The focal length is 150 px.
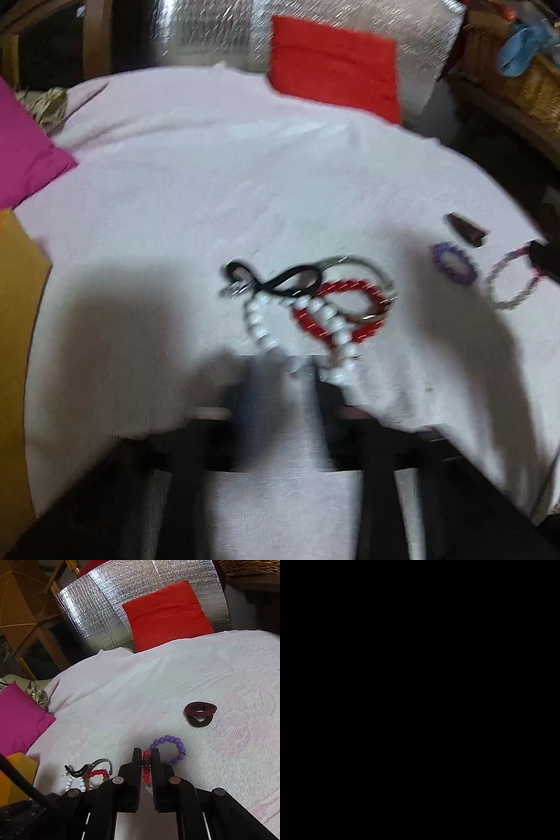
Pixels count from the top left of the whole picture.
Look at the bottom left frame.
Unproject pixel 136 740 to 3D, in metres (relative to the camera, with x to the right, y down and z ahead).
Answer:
(-0.006, 0.070, 0.245)

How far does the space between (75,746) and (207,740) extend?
0.28 meters

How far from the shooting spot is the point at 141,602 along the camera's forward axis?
688mm

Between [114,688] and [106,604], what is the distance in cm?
66.4

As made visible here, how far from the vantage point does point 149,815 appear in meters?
0.14

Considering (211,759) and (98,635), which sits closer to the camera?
(211,759)

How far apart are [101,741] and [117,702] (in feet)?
0.38

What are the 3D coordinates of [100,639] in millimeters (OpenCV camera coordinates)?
(-272, -425, 936)

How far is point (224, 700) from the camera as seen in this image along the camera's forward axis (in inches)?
8.87

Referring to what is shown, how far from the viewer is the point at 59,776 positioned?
0.25 meters

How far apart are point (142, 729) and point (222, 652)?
31.2cm

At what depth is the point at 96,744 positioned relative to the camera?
0.28 m

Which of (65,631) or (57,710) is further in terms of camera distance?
(65,631)

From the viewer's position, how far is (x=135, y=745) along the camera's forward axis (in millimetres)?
237

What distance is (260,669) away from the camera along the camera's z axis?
24.0 cm

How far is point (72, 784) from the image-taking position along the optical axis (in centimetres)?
22.5

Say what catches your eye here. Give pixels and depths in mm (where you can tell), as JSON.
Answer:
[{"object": "dark maroon band", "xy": [200, 713]}, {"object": "white embossed cloth", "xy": [248, 701], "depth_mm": 199}, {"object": "purple bead bracelet", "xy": [169, 748]}]

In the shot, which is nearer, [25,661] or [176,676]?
[176,676]
